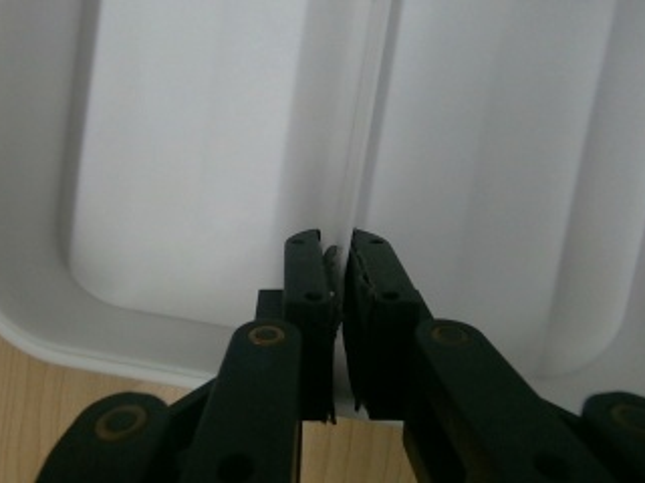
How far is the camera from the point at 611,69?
188mm

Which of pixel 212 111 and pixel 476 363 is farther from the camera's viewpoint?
pixel 212 111

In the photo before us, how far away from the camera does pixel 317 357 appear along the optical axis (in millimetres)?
81

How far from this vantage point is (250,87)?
0.606 ft

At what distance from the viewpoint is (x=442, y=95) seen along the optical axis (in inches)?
7.34

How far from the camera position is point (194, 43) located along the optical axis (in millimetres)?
183

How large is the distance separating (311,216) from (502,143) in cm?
8.5

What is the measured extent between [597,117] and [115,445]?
21.0 cm

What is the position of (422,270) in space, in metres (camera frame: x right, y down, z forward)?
(0.042, 0.012, 0.190)

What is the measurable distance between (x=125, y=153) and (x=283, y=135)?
0.07 meters

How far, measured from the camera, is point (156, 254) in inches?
7.41

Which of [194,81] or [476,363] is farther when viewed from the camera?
[194,81]

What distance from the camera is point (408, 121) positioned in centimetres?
18.7

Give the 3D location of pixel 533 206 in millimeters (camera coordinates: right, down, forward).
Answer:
(88, -15, 190)

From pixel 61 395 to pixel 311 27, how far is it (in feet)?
0.72

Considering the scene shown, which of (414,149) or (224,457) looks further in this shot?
(414,149)

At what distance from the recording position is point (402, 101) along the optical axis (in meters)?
0.19

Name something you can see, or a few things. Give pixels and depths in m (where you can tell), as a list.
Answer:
- tray (164, 151): 0.186 m
- divider (363, 119)
